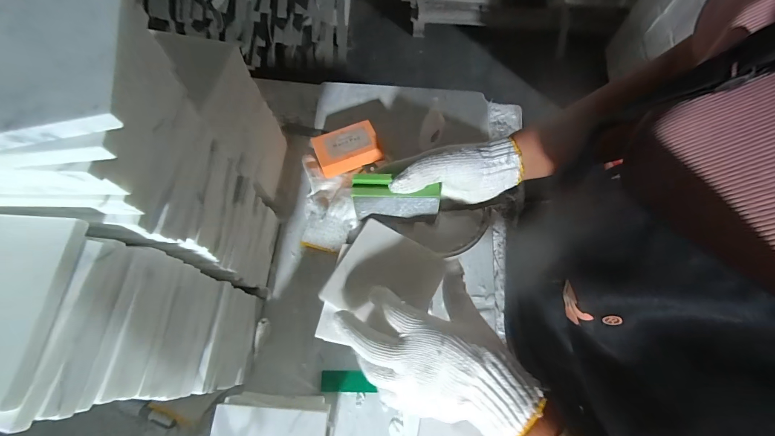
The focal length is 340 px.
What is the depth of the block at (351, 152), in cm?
50.2
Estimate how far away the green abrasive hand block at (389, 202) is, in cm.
36.8
